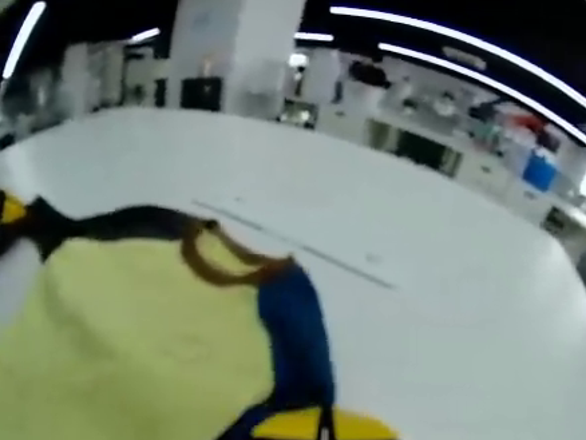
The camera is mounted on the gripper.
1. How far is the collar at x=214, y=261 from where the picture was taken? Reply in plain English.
Somewhere near 264 mm.
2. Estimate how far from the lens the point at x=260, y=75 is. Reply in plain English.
Roughly 2486 mm.
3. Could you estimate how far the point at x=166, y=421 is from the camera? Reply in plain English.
Looks like 124 mm.
